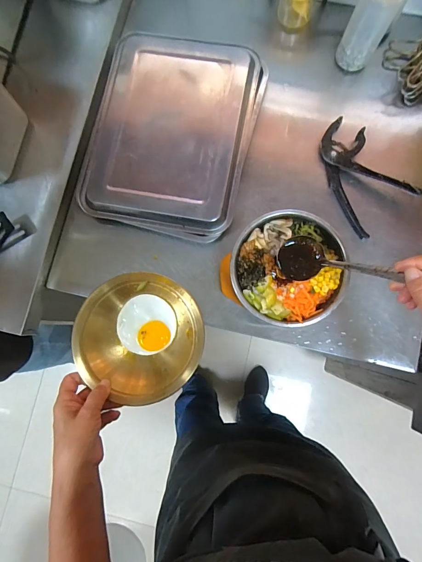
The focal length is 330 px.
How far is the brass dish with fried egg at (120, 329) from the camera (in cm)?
45.7
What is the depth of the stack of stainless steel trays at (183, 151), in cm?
62.9
